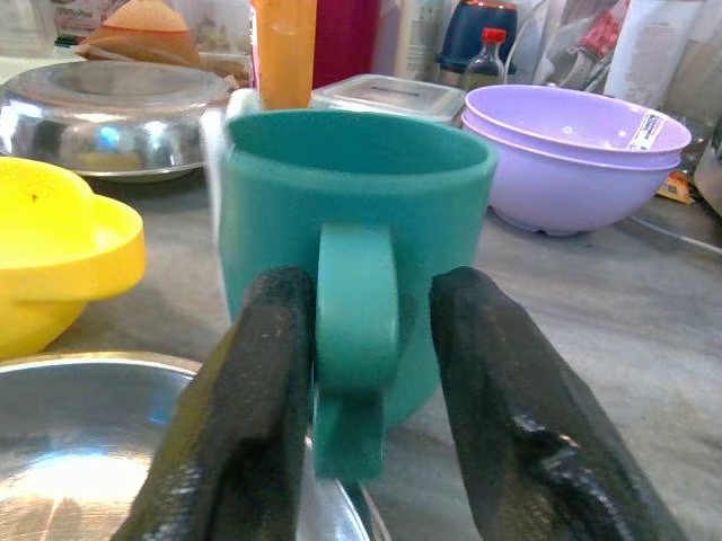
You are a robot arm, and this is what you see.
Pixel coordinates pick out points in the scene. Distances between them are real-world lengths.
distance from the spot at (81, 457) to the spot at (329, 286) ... 10.2 cm
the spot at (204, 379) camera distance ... 6.3 cm
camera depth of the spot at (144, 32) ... 42.0 cm
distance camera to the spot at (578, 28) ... 45.2 cm
